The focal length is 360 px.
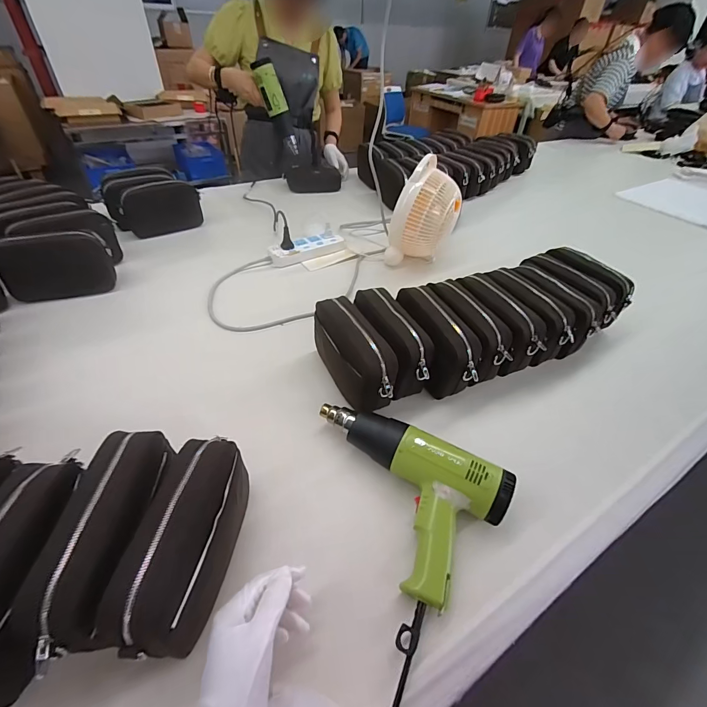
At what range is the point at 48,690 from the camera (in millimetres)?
337

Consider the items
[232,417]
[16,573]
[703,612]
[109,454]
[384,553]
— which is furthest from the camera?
[703,612]

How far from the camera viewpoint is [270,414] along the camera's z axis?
59.6 centimetres

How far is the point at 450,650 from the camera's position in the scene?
37.8 centimetres

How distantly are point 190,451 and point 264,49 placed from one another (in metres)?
1.333

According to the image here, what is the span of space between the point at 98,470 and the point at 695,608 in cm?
158.1

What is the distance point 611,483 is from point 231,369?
638 millimetres

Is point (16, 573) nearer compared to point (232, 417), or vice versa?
point (16, 573)

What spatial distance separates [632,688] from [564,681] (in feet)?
0.596

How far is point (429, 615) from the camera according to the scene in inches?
15.53

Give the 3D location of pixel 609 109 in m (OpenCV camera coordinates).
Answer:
(1.231, -1.173, 1.724)

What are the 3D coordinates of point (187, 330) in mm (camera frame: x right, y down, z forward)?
(-336, -47, 729)

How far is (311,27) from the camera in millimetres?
1208

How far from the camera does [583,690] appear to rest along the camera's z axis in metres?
1.094

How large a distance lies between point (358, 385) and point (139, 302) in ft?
1.785

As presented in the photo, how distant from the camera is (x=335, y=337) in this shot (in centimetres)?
56.5

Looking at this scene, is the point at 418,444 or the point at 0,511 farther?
the point at 418,444

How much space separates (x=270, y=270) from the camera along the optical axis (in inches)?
34.40

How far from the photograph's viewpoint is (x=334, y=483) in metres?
0.490

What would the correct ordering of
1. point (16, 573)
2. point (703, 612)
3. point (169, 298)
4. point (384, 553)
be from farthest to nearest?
point (703, 612)
point (169, 298)
point (384, 553)
point (16, 573)

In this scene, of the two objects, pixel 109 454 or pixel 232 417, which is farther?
pixel 232 417

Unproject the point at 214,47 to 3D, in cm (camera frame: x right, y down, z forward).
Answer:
(-44.5, -97.9, 114.8)

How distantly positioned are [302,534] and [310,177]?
3.745ft
